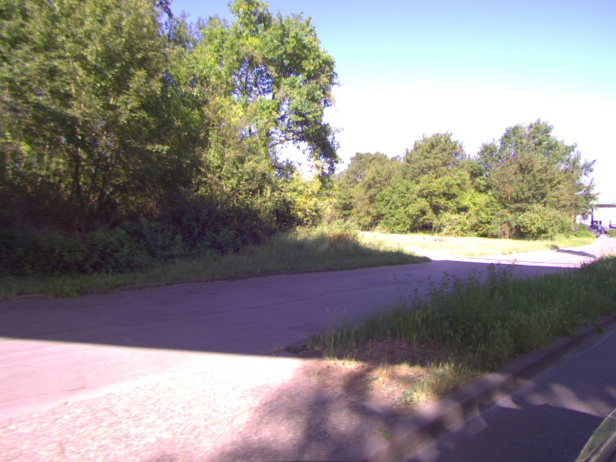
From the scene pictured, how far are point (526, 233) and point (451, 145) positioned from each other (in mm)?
16793

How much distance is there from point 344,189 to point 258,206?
162 feet

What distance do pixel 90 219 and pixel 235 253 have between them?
4.39m

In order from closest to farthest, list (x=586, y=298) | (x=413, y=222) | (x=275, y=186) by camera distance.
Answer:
(x=586, y=298) → (x=275, y=186) → (x=413, y=222)

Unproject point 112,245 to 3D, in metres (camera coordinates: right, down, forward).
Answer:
(-4.17, 0.30, 8.22)

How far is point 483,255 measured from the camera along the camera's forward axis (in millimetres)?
16122

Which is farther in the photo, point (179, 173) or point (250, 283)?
point (179, 173)

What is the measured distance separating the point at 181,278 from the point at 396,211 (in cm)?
3895

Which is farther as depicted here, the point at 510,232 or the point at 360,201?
the point at 360,201

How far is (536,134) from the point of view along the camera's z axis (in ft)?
140

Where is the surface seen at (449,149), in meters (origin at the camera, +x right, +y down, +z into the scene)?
(16.71, -9.23, 44.93)

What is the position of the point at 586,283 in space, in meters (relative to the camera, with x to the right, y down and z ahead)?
(5.22, 0.96, 7.11)

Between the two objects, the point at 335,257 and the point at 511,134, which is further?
the point at 511,134

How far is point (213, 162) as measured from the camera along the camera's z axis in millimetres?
12244

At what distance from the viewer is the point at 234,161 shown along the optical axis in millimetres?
13141

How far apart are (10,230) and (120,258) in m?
2.26

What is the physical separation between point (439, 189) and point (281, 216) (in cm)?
2682

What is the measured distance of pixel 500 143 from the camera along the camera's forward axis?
43891 millimetres

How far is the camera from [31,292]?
6256 mm

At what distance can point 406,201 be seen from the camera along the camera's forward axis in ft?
141

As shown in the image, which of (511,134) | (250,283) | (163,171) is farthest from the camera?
(511,134)

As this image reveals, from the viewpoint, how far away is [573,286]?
23.4 ft

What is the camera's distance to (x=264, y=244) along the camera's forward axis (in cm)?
1226
